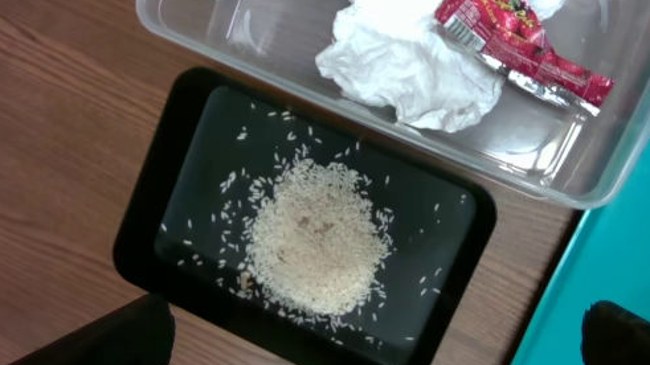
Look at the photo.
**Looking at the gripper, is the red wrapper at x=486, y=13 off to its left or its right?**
From what I can see, right.

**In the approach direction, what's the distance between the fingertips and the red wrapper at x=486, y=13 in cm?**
26.0 centimeters ahead.

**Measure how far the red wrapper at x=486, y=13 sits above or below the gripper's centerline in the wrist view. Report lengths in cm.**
Just 3.5 centimeters up.

